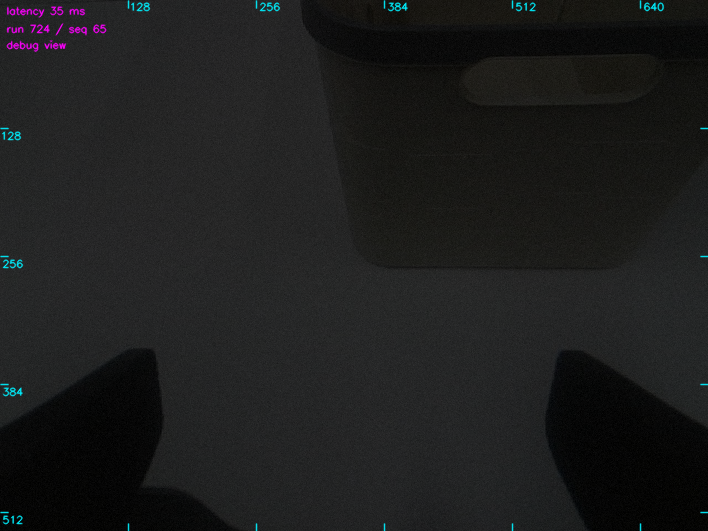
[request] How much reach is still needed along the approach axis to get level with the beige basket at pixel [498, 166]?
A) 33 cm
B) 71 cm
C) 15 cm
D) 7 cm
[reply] C
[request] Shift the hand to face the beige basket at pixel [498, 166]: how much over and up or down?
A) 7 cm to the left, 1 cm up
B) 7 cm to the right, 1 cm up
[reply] B
